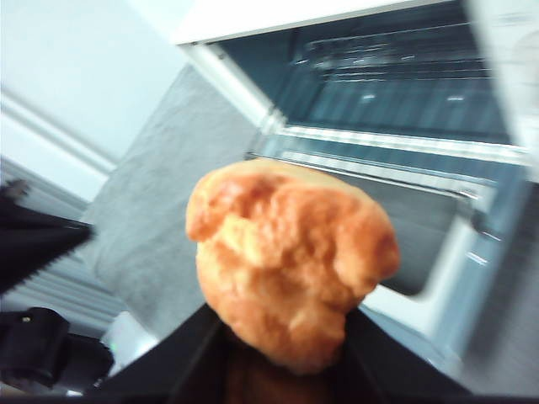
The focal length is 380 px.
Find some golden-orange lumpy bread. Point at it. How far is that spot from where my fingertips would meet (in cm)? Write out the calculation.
Where the fingertips would meet: pixel (279, 292), depth ≈ 12.3 cm
Golden-orange lumpy bread: pixel (296, 243), depth ≈ 7.9 cm
Forward = object depth − fingertip depth = 7.9 − 12.3 = -4.4 cm
Right of the fingertips ≈ 0.3 cm
Down from the fingertips ≈ -2.1 cm
Distance = √(forward² + right² + down²) = √((-4.4)² + 0.3² + (-2.1)²) = 4.9 cm
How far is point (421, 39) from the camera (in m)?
0.393
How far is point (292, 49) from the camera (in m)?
0.464
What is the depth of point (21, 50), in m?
1.246
